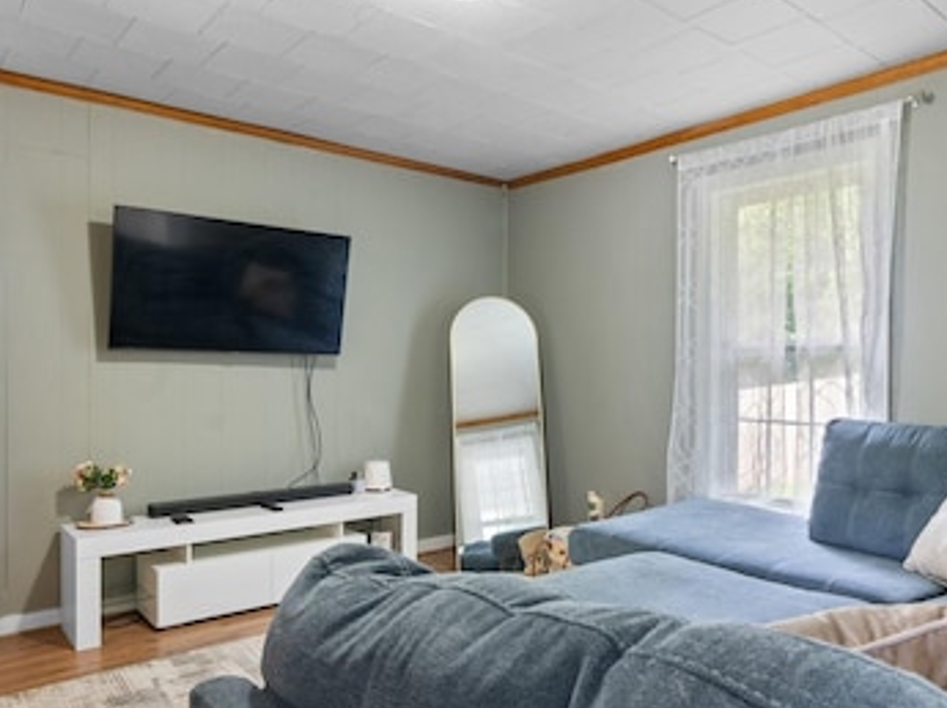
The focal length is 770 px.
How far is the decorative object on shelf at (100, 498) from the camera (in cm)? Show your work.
Endpoints: (102, 463), (102, 528)
Actual size ≈ 29.9 cm
Size in pixels = 528 − 463 = 65 px
Distance = focal length × actual size / size in pixels = 770 × 29.9 / 65 = 354.2 cm
